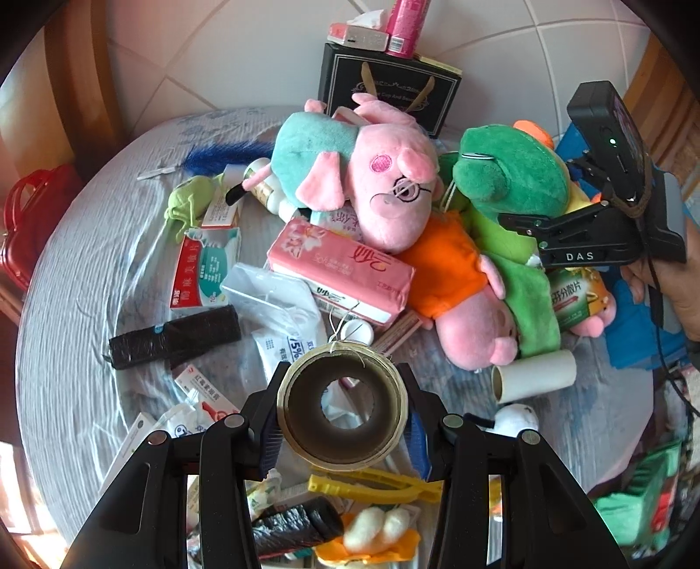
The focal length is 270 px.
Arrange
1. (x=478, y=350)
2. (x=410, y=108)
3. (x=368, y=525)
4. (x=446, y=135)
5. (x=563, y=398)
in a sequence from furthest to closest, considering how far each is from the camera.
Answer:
(x=446, y=135)
(x=410, y=108)
(x=563, y=398)
(x=478, y=350)
(x=368, y=525)

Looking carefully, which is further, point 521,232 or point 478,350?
point 478,350

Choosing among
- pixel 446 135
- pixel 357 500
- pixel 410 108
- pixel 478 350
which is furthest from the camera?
pixel 446 135

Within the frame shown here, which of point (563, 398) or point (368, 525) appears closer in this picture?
point (368, 525)

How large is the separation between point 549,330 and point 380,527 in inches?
10.92

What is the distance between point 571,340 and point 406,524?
38.3 cm

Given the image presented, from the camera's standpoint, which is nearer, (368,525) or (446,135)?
(368,525)

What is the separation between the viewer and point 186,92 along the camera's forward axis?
43.4 centimetres

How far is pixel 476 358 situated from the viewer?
23.5cm

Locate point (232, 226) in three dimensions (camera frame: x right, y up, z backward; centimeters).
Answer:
(-14.0, 8.9, -30.4)

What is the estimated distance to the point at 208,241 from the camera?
0.287 meters

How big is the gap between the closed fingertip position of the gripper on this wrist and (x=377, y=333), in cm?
12.8

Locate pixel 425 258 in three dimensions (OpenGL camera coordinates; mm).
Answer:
(76, 38, -249)

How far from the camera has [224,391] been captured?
23.1cm

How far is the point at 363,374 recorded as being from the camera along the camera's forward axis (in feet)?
0.325

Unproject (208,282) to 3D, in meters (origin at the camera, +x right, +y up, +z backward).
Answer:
(-0.147, 0.017, -0.263)

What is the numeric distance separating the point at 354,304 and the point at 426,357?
119 millimetres

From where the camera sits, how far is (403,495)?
0.174 meters

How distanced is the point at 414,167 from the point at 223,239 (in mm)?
226

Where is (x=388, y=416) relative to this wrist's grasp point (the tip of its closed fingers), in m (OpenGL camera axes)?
(0.016, -0.008, 0.040)

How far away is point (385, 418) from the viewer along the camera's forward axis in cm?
9.3

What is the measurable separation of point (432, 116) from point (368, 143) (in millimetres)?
434

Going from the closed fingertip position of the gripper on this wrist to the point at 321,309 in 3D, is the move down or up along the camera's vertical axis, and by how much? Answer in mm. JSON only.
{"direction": "up", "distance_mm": 25}

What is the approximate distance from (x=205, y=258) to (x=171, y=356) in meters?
0.118

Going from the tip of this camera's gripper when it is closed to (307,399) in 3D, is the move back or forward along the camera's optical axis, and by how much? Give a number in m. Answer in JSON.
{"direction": "back", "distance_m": 0.032}

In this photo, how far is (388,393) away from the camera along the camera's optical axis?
0.305ft

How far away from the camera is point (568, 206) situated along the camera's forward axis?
5.89 inches
